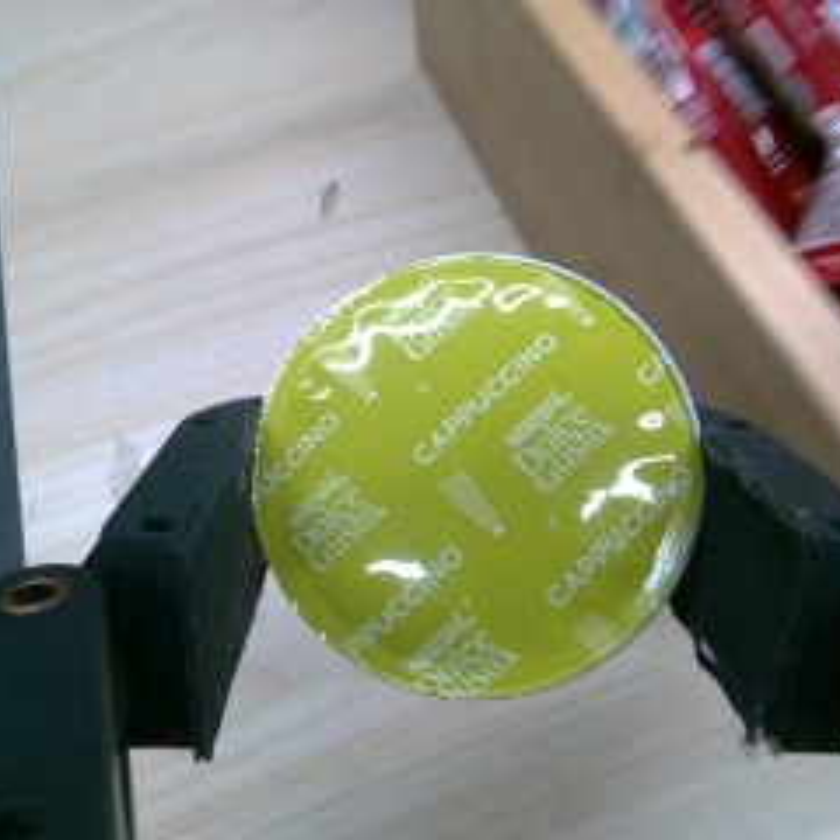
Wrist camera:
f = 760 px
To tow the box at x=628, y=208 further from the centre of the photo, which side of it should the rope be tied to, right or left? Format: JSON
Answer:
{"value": "right"}
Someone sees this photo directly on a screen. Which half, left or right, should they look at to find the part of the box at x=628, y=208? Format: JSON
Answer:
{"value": "right"}
